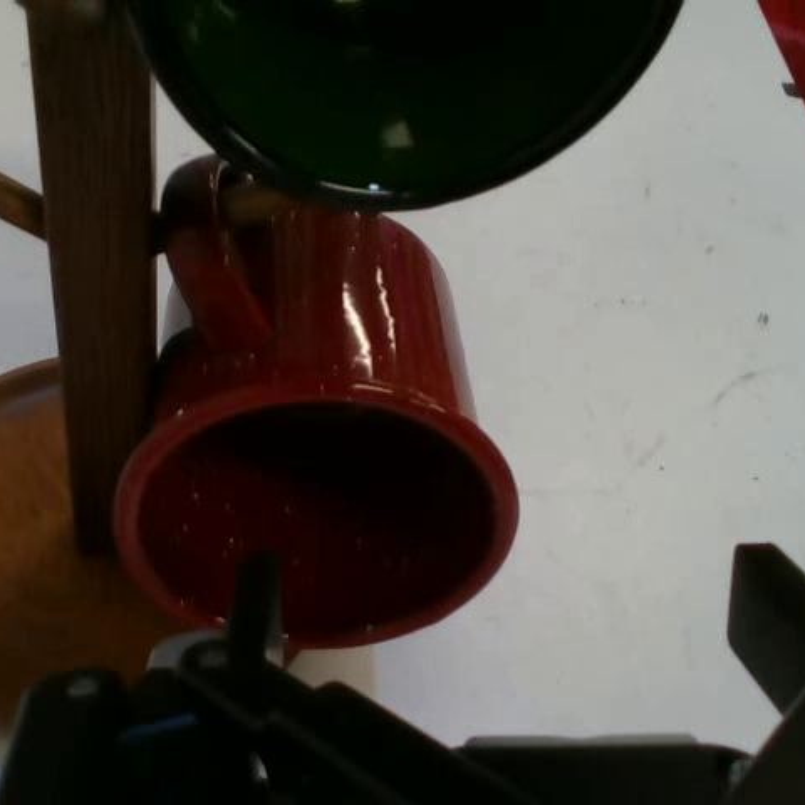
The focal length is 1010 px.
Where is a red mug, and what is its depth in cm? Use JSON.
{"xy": [317, 440], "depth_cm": 33.3}
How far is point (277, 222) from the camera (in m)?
0.26
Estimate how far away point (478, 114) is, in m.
0.18
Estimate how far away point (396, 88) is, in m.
0.19
